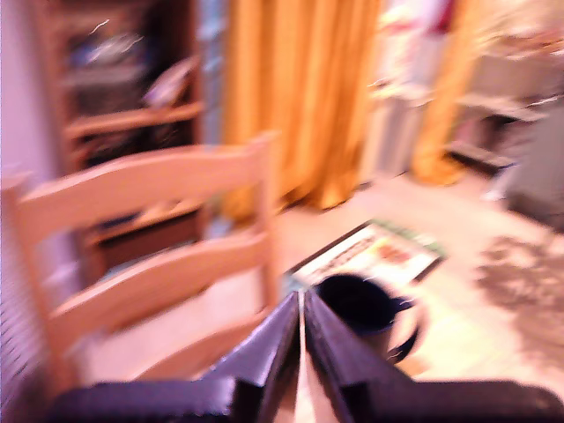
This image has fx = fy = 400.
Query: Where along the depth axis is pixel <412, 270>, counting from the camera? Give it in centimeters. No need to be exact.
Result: 168
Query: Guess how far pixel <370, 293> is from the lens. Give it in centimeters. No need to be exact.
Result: 39
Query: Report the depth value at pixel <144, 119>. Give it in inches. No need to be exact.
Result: 46
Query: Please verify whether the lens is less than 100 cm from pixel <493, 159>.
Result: No.
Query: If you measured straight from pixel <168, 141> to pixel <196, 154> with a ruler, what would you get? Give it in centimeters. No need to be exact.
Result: 82
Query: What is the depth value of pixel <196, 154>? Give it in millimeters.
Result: 487
